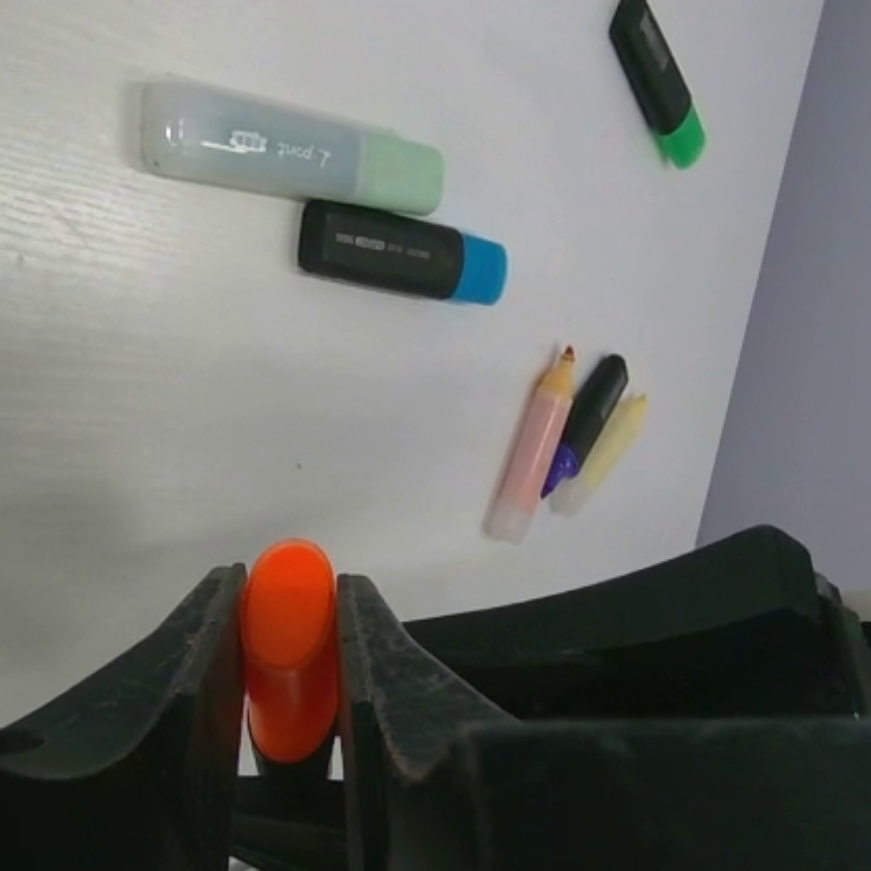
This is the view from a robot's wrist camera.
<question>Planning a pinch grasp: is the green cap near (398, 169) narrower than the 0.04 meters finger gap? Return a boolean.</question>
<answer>True</answer>
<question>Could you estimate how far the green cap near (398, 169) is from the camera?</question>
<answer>27.0 centimeters.</answer>
